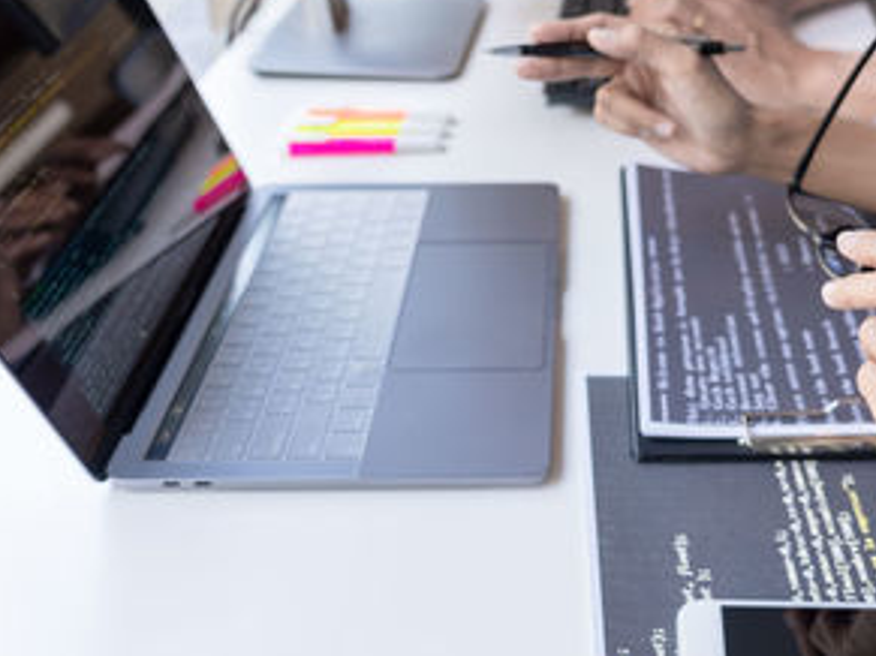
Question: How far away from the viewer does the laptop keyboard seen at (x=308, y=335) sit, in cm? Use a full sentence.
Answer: The laptop keyboard seen at (x=308, y=335) is at a depth of 64.4 cm.

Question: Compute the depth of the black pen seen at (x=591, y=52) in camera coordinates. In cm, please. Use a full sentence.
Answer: The black pen seen at (x=591, y=52) appears at a camera distance of 75.9 cm.

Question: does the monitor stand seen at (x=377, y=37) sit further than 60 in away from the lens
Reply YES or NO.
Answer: NO

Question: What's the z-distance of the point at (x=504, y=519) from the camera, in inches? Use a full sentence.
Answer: In this image, the depth of the point at (x=504, y=519) is roughly 22.2 in.

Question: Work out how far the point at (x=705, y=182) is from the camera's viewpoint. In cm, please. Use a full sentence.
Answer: The distance between the lens and the point at (x=705, y=182) is 77.0 cm.

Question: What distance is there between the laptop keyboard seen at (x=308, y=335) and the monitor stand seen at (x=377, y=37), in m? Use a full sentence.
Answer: Between the laptop keyboard seen at (x=308, y=335) and the monitor stand seen at (x=377, y=37), the distance is 0.353 m.

